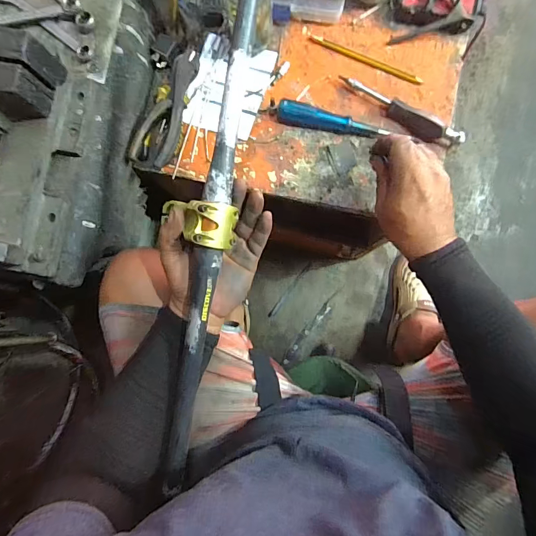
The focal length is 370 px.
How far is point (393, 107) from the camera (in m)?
0.501
